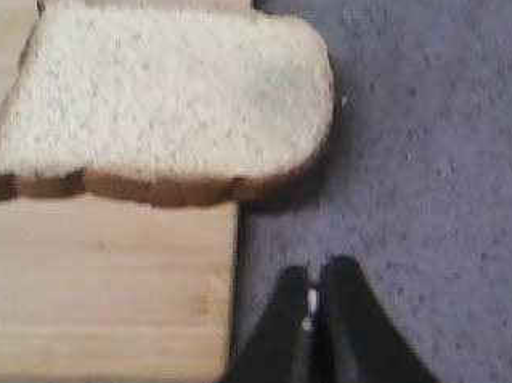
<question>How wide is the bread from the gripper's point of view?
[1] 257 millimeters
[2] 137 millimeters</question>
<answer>2</answer>
